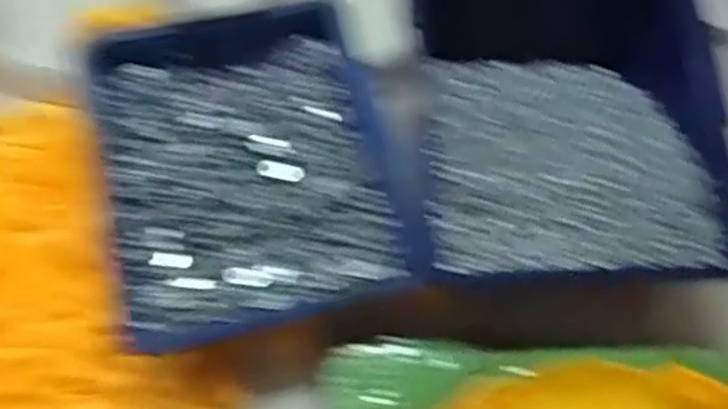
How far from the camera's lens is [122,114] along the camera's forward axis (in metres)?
0.331

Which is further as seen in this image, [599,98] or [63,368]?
[599,98]

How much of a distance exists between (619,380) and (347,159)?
0.463ft

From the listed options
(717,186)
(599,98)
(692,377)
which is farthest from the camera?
(599,98)

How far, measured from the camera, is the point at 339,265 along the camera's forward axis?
32.2 cm

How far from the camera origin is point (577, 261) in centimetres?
32.3

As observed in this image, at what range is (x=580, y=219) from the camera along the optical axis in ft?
1.082

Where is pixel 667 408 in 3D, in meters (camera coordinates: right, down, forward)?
(0.117, 0.078, 0.306)

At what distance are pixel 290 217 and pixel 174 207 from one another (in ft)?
0.157

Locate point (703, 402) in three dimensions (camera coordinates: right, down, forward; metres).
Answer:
(0.130, 0.076, 0.304)

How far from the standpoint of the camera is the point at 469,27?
0.457 m

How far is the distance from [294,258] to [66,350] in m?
0.099

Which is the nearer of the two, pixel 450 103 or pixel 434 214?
pixel 434 214

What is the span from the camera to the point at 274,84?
0.350 meters

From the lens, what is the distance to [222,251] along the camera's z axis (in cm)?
32.2

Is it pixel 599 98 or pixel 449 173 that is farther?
pixel 599 98

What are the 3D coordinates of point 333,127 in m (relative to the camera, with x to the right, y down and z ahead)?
(-0.014, -0.034, 0.344)

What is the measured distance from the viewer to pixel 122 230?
31.2 cm

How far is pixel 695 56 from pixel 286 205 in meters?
0.196

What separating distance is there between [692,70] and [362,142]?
15.4 centimetres

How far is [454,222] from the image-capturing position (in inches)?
12.78

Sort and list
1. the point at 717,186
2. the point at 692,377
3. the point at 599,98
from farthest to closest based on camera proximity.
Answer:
the point at 599,98 → the point at 717,186 → the point at 692,377

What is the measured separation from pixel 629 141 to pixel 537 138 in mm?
42
